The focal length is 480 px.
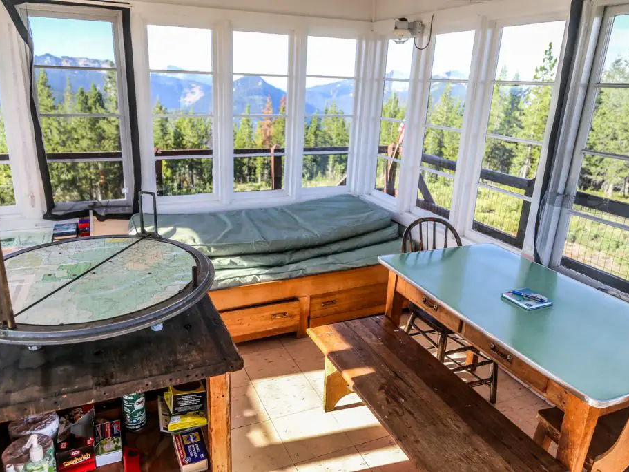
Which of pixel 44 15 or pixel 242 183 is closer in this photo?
pixel 44 15

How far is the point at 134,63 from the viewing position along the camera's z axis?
11.8 feet

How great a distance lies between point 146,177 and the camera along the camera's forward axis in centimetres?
388

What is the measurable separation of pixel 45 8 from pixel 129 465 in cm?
313

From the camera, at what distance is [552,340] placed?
6.24 feet

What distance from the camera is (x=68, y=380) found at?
139 centimetres

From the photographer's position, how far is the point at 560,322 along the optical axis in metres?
2.05

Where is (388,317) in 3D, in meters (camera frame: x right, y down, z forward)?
(0.42, 0.46, 2.73)

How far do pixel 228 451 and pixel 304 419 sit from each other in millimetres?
1015

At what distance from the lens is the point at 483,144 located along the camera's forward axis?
3.39 metres

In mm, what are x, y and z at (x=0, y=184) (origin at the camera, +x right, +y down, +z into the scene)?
(-2351, -388, 3528)

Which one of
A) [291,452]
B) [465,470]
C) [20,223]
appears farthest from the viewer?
[20,223]

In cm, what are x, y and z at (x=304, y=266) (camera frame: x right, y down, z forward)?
(-7, 21, 337)

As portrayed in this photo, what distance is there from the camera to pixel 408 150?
4066mm

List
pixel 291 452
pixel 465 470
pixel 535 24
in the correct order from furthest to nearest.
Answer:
pixel 535 24 > pixel 291 452 > pixel 465 470

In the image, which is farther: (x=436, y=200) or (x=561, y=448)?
(x=436, y=200)

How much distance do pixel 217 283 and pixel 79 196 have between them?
151cm

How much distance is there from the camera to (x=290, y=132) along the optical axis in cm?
438

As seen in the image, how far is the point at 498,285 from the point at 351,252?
144 centimetres

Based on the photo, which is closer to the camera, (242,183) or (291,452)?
(291,452)

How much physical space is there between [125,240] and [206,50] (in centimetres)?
225

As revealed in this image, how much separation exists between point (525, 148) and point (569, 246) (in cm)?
68

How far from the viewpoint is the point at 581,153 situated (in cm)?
274
